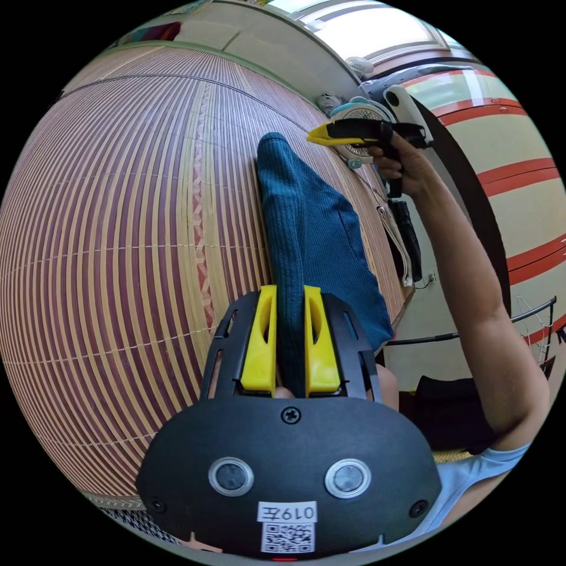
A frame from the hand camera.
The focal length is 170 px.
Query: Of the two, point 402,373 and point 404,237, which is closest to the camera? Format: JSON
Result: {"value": "point 404,237"}
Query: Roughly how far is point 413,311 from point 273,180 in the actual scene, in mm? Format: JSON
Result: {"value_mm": 2041}
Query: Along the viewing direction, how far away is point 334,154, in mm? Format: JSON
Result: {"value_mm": 654}
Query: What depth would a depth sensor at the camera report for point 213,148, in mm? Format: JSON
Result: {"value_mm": 201}
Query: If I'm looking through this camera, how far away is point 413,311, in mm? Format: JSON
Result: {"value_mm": 1560}
